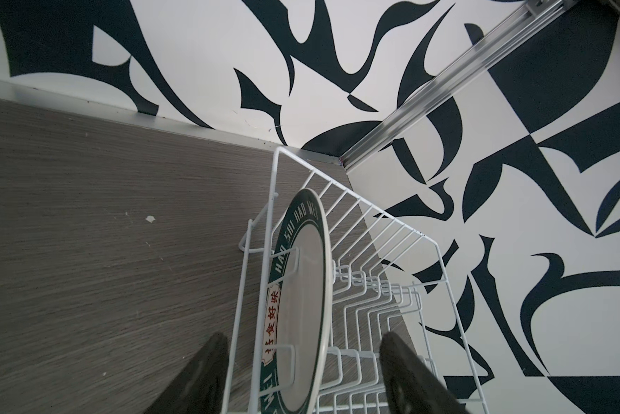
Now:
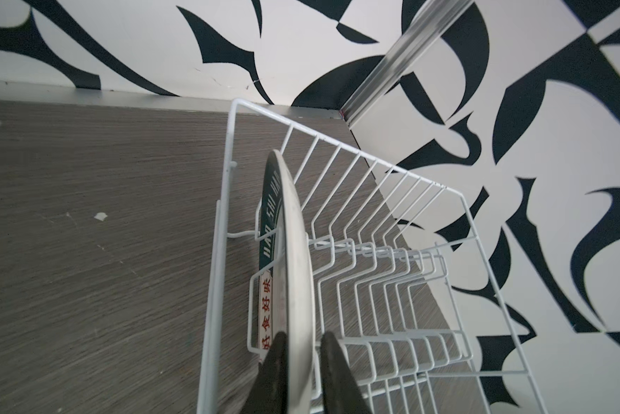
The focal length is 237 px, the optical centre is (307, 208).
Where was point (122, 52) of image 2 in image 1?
[183, 93]
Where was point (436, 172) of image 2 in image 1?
[416, 222]
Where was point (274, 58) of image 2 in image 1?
[296, 112]
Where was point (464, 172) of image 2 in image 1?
[439, 225]
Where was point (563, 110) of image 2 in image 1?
[515, 188]
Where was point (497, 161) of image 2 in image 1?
[465, 220]
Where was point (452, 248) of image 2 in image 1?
[426, 289]
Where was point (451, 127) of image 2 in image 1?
[431, 187]
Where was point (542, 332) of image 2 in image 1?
[498, 375]
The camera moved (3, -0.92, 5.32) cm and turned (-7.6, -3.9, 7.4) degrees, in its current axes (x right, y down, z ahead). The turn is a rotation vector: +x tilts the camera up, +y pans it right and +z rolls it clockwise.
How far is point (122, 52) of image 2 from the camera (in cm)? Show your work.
Match in image 1: (183, 93)
Lens distortion: small, but non-square pixels can throw off triangulation
Estimated depth ≈ 23.7 cm
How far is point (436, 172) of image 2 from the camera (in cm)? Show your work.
Match in image 1: (416, 222)
Lens distortion: small
With the camera's turn undone = (416, 222) rotated by (7.6, 3.9, -7.4) degrees = (436, 175)
Shift in y = 175 - 172 = 3 px, too small to triangulate
Estimated depth ≈ 42.5 cm
